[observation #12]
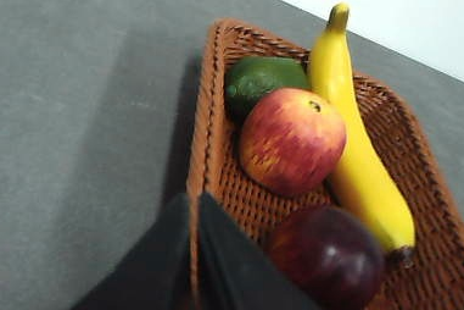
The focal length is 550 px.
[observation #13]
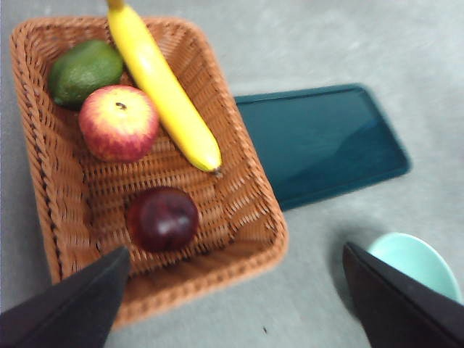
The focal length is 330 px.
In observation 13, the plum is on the left.
